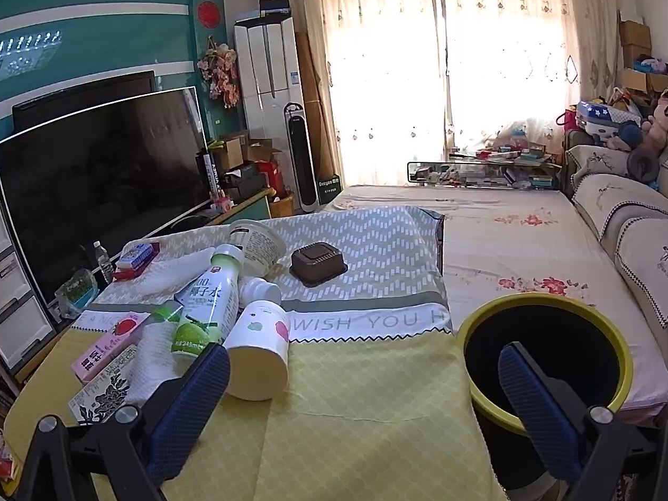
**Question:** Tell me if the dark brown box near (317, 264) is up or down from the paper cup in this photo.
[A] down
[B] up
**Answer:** [B] up

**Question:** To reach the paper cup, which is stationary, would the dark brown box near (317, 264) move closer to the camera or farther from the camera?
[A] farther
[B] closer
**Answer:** [B] closer

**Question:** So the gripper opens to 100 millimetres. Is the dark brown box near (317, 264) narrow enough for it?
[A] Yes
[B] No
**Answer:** [A] Yes

